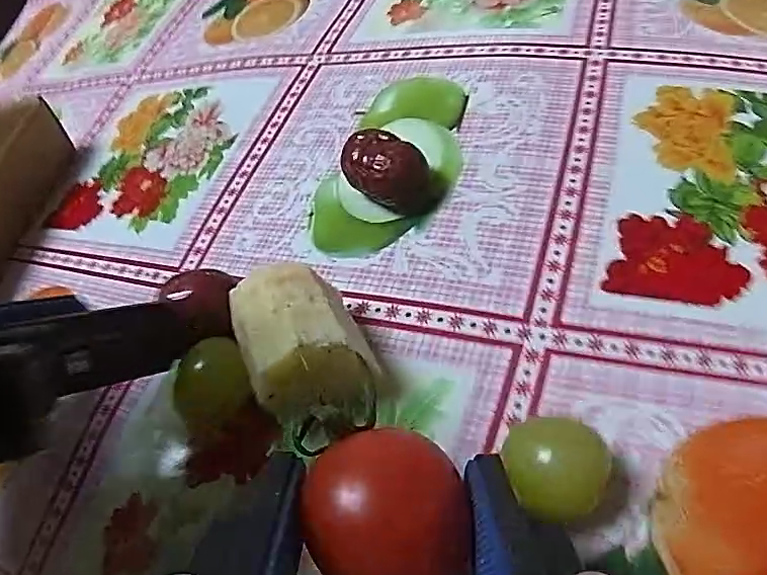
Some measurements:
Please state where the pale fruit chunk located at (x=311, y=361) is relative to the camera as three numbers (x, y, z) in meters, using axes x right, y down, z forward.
(-0.016, 0.012, 0.144)

